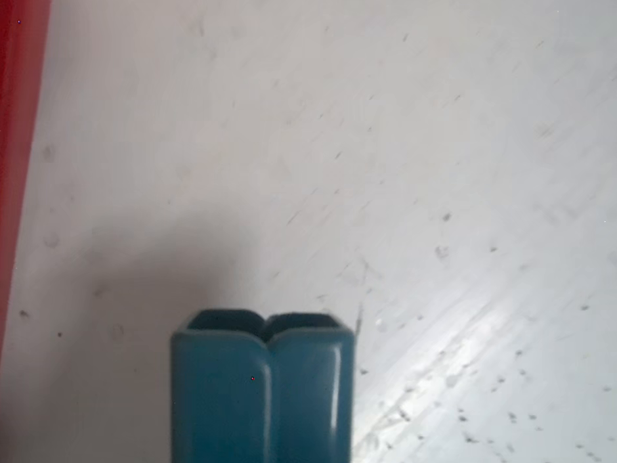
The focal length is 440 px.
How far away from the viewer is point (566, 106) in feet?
0.473

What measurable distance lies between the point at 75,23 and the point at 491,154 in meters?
0.121

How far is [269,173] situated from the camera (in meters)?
0.125

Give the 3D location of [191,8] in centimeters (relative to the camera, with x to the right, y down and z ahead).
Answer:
(-3.3, -5.6, 12.4)

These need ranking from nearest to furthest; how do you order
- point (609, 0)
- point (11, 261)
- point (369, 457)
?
point (11, 261) → point (369, 457) → point (609, 0)

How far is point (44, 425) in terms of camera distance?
0.351 feet

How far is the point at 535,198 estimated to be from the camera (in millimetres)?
140

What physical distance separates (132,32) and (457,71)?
0.092 m

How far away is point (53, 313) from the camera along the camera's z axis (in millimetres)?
110

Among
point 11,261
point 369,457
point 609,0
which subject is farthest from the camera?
point 609,0

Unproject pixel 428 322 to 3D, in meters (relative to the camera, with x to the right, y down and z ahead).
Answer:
(0.034, 0.025, 0.131)

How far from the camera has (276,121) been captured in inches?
4.97

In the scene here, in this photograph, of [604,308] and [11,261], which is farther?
[604,308]

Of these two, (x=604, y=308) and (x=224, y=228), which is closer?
(x=224, y=228)

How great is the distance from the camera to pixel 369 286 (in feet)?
0.420

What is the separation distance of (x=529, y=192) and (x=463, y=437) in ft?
0.228

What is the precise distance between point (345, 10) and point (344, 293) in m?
0.075

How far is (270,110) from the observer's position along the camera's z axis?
0.126m

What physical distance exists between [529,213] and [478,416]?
58 millimetres

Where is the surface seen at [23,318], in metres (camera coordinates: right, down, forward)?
(-0.076, 0.022, 0.108)

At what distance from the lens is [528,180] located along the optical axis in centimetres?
14.0

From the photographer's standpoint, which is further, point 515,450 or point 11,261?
point 515,450

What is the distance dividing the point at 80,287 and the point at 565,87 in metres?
0.149
